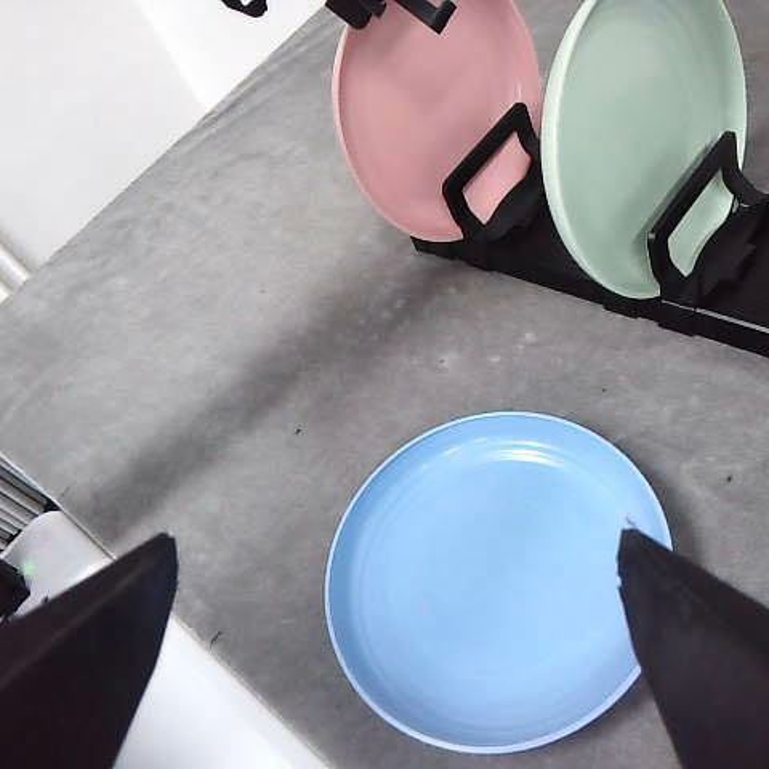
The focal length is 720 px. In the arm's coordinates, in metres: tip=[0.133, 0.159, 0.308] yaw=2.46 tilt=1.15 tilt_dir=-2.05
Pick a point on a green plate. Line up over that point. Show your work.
Green plate: pixel (641, 128)
Going straight down, the gripper lands: below the image
Offset right in the image: about 0.094 m
Offset up in the image: about 0.375 m
Image right, in the arm's axes = (cos(yaw), sin(yaw)) = (cos(2.46), sin(2.46)) = (-0.777, 0.630)
Image up, in the arm's axes = (-sin(yaw), cos(yaw)) = (-0.630, -0.777)
Move = offset right * image right + offset up * image up = 0.094 * (-0.777, 0.630) + 0.375 * (-0.630, -0.777) = (-0.309, -0.232) m
New position = tip + move = (0.133, 0.159) + (-0.309, -0.232) = (-0.176, -0.073) m
Length of the move = sqrt((-0.309)^2 + (-0.232)^2) = 0.386 m
Lined up before moving (within 0.02 m)? 0.386 >= 0.02, so no
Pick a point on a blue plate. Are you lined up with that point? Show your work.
Blue plate: pixel (487, 561)
Going straight down, the gripper lands: below the image
Offset right in the image: about -0.060 m
Offset up in the image: about 0.150 m
Image right, in the arm's axes = (cos(yaw), sin(yaw)) = (cos(2.46), sin(2.46)) = (-0.777, 0.630)
Image up, in the arm's axes = (-sin(yaw), cos(yaw)) = (-0.630, -0.777)
Move = offset right * image right + offset up * image up = -0.060 * (-0.777, 0.630) + 0.150 * (-0.630, -0.777) = (-0.048, -0.154) m
New position = tip + move = (0.133, 0.159) + (-0.048, -0.154) = (0.085, 0.005) m
Length of the move = sqrt((-0.048)^2 + (-0.154)^2) = 0.161 m
Lined up (within 0.02 m)? 0.161 >= 0.02, so no
